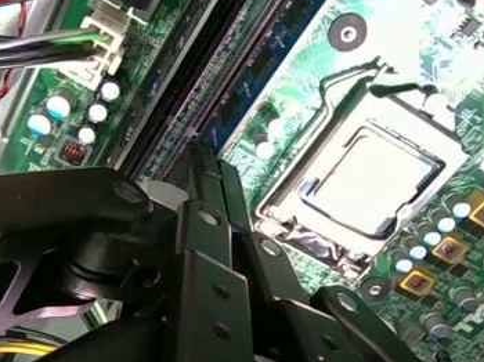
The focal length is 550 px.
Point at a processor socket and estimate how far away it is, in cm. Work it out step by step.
Pixel: (383, 151)
Endpoints: (322, 258), (414, 85)
Span in the image = √((414 − 322)² + (258 − 85)²) = 196 px
Actual span ≈ 7.2 cm
Distance = focal length × actual span / span in the image = 550 × 7.2 / 196 = 20.2 cm
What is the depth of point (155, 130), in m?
0.185
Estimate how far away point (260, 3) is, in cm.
16.5
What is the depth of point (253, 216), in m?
0.208
